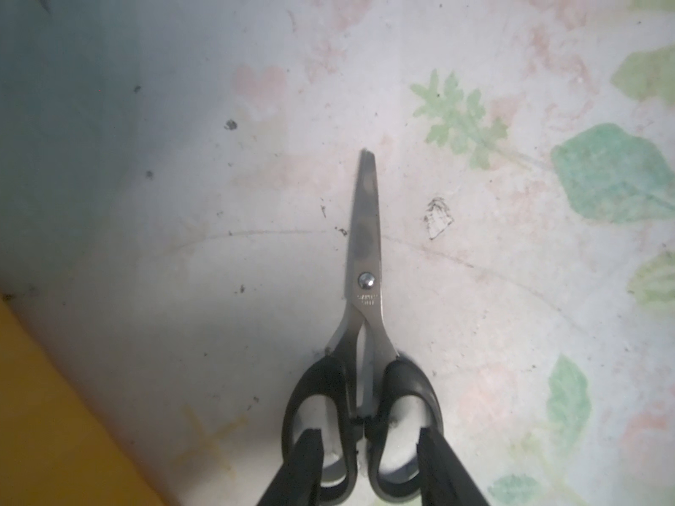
Query: The longer scissors is the target. How far do I shift sideways and vertically to align?
Result: 10 mm right, 9 mm up
Query: From the fingertips, how far forward (along the gripper axis) is the longer scissors?
Result: 12 mm
